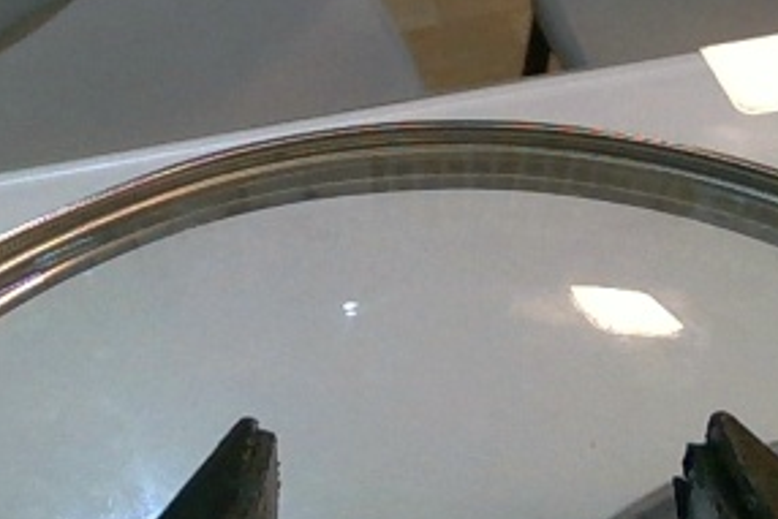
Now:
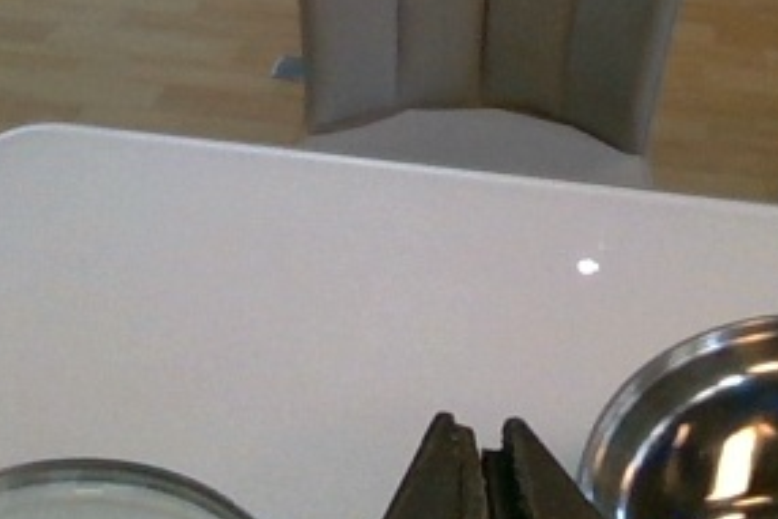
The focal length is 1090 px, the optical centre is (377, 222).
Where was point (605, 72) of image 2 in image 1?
out of view
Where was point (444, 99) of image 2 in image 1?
out of view
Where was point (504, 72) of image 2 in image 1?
out of view
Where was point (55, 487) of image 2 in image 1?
out of view
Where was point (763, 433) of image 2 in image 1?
out of view
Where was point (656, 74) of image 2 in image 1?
out of view
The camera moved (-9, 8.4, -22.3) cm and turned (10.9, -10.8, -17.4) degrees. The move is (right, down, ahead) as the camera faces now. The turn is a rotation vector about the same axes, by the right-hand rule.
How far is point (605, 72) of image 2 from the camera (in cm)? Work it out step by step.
In image 1: out of view, so can't triangulate
Estimated depth: about 138.8 cm
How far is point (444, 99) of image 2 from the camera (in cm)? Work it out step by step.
In image 1: out of view, so can't triangulate
Estimated depth: about 150.4 cm
